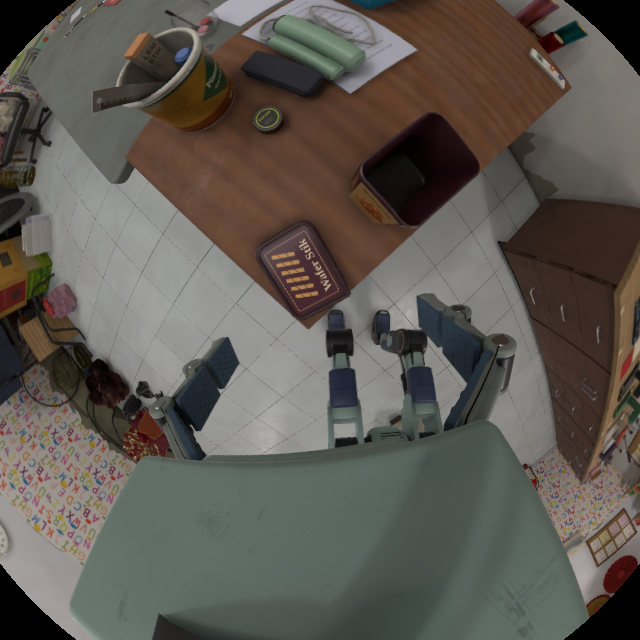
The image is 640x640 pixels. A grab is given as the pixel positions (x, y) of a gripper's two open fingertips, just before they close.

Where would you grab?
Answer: [[251, 131], [288, 112]]

